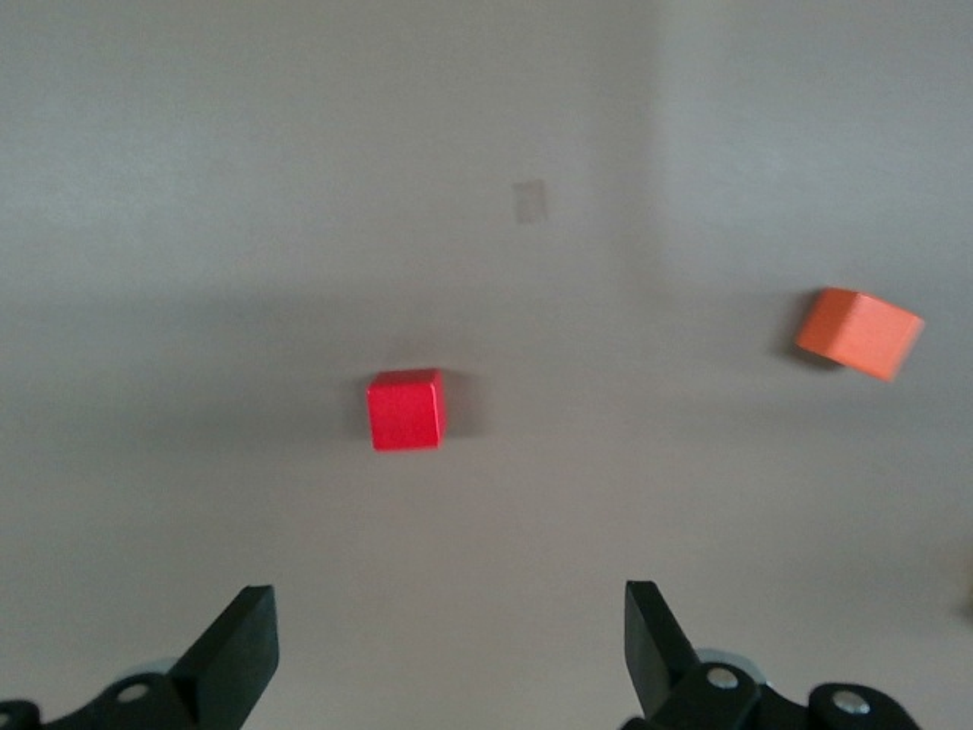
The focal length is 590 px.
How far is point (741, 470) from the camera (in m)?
0.487
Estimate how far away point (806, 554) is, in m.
0.506
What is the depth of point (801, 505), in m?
0.495
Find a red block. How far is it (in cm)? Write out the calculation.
Position in the image: (406, 403)
Edges: (369, 412), (444, 407)
Apparent span = √((444 − 369)² + (412 − 407)²) = 75 px
Actual span ≈ 5.4 cm
Depth = focal length × actual span / apparent span = 590 × 5.4 / 75 = 42.5 cm
